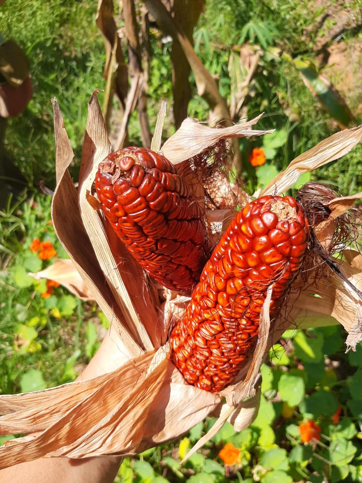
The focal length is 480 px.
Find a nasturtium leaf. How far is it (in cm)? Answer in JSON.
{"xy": [318, 405], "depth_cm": 55.7}
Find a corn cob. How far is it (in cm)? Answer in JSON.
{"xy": [239, 290], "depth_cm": 33.2}
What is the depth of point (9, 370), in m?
0.693
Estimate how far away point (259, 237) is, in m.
0.304
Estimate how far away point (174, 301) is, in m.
0.456
